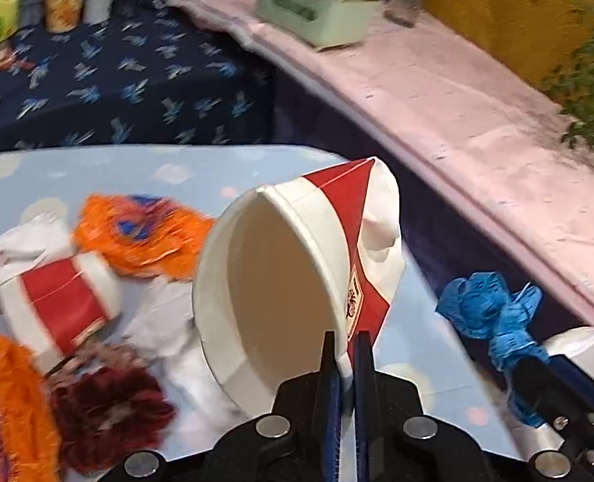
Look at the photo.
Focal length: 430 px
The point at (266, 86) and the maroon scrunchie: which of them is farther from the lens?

The point at (266, 86)

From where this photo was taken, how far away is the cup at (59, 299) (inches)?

About 10.6 in

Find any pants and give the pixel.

No pants visible

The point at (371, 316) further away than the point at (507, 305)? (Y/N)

N

